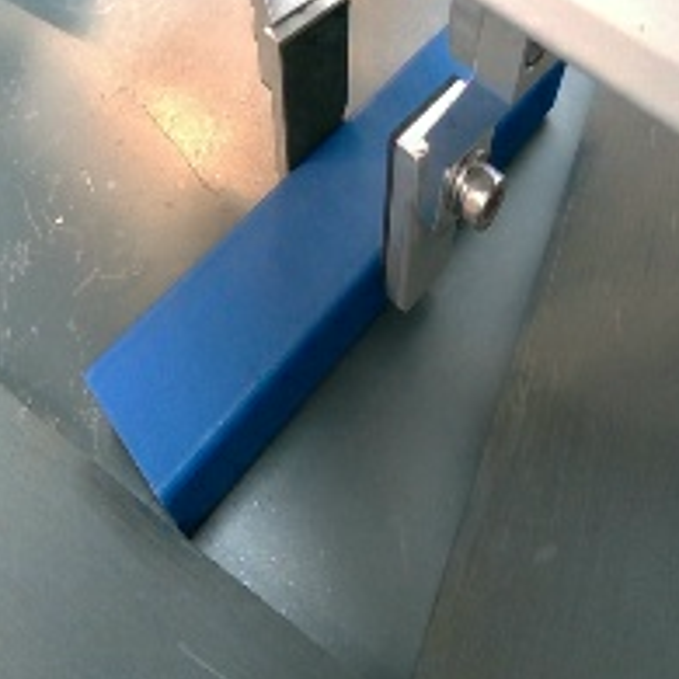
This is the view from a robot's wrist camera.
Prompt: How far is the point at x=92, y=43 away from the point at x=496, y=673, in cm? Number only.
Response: 19.2

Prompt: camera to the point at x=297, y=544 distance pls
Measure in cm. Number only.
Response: 12.8

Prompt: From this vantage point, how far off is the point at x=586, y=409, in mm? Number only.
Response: 113

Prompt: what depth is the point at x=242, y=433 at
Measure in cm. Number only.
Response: 12.0

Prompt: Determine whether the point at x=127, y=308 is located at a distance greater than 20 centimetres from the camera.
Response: No.

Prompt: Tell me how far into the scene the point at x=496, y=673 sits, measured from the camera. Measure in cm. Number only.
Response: 9.7

